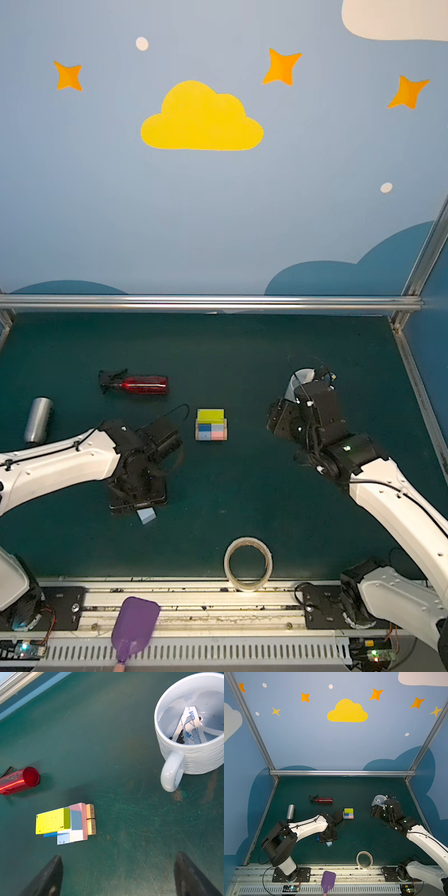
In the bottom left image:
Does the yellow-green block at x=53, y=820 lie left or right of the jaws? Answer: left
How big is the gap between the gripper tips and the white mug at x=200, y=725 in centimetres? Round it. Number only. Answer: 23
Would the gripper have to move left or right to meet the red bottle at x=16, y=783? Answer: left
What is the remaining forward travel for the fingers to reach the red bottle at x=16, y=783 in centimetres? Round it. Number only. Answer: 25
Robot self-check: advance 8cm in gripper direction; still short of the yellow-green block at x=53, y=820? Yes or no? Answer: Yes.
